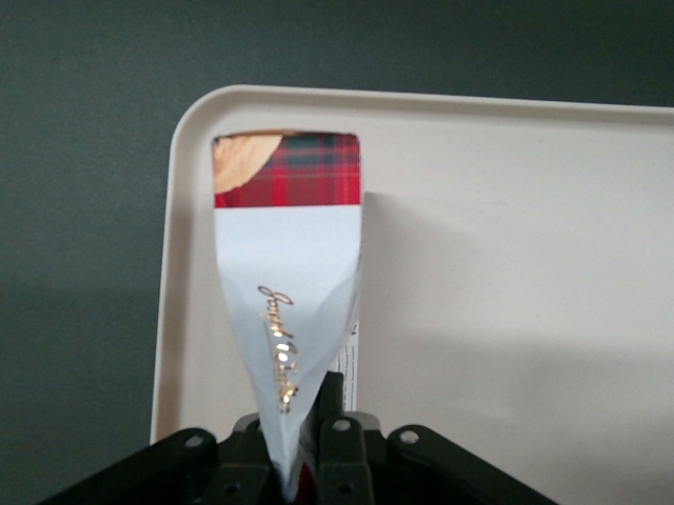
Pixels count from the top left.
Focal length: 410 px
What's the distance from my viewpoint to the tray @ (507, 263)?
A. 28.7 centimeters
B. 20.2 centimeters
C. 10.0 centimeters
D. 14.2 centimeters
B.
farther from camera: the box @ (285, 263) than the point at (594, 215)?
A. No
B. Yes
A.
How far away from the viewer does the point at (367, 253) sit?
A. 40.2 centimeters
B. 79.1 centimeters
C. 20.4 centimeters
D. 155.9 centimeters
C.
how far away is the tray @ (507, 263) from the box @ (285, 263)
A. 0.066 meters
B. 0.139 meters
B.
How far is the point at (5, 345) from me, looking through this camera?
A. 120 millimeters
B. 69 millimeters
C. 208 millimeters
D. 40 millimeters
C.
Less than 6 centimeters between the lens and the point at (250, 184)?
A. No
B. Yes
A.
